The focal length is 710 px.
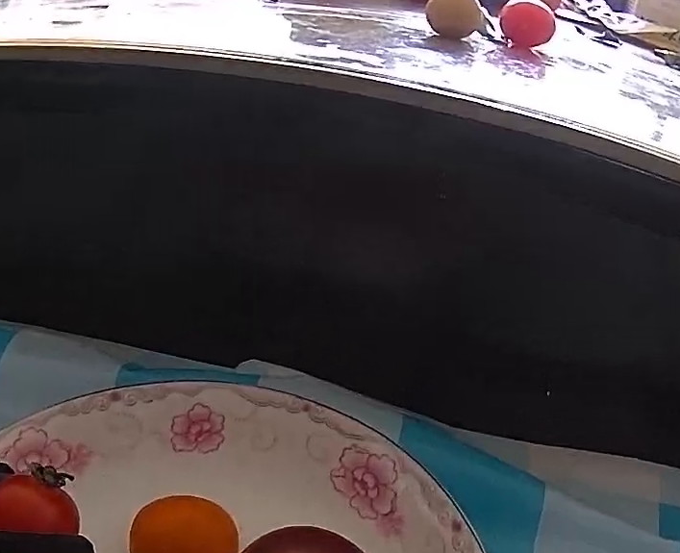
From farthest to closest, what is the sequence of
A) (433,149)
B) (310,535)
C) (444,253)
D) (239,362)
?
1. (239,362)
2. (444,253)
3. (433,149)
4. (310,535)

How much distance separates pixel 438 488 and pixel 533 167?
0.104 meters

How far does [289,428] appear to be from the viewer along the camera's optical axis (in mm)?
239

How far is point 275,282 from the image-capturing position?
264 mm

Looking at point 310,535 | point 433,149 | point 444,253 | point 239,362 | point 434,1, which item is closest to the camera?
point 310,535

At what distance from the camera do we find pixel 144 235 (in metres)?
0.265

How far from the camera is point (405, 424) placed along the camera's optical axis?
0.258 meters

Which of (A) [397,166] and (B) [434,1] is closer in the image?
(A) [397,166]

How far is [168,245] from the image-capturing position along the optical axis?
0.265m

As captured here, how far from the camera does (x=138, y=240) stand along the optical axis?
0.267 meters

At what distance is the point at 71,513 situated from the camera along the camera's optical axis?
0.172 metres

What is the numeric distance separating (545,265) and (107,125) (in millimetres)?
158

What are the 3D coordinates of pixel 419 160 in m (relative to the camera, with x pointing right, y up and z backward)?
(0.025, 0.038, -0.226)

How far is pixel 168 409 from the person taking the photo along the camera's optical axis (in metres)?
0.241

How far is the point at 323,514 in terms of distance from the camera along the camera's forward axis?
0.226 meters

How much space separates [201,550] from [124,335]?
125 mm

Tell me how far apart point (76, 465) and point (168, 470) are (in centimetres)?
3.3

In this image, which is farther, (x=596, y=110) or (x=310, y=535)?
(x=596, y=110)

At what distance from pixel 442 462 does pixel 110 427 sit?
0.118 metres

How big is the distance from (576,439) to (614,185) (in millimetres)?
112

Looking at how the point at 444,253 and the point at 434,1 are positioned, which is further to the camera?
the point at 434,1

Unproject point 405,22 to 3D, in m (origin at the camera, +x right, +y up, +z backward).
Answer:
(0.033, 0.131, -0.347)

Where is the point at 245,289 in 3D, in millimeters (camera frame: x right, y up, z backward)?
(-35, -5, -269)
